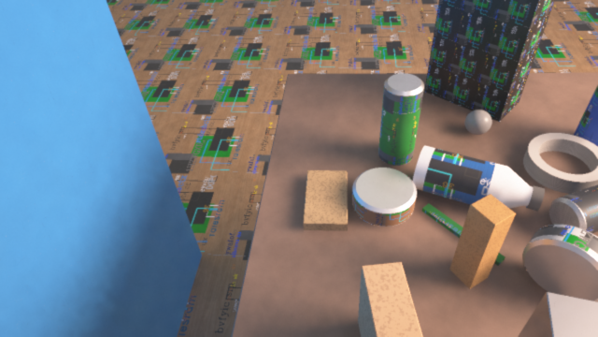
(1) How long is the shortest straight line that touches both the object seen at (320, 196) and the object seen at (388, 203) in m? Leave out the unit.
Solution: 0.007
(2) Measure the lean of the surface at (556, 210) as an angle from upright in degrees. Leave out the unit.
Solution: 0
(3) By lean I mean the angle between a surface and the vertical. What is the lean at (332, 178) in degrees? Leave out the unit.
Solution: 90
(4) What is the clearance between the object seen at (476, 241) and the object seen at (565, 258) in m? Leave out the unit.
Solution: 0.033
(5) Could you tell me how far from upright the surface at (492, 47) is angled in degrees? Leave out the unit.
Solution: 0
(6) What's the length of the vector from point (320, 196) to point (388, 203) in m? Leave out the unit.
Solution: 0.095
